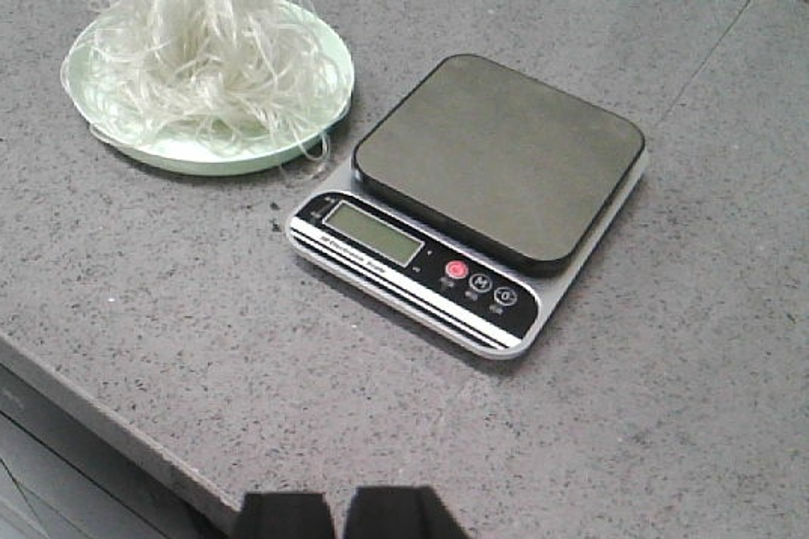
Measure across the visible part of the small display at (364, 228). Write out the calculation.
Actual size ≈ 5.2 cm
Endpoints: (333, 211), (414, 255)
Size in the image = sqrt((414 - 333)^2 + (255 - 211)^2) = 92 px
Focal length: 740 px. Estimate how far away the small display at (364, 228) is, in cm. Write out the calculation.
Depth = focal length * actual size / size in the image = 740 * 5.2 / 92 = 41.8 cm
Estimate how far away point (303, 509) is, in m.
0.103
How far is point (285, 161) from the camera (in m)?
0.464
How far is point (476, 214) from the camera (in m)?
0.399
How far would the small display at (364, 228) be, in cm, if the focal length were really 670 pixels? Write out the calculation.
Depth = focal length * actual size / size in the image = 670 * 5.2 / 92 = 37.9 cm
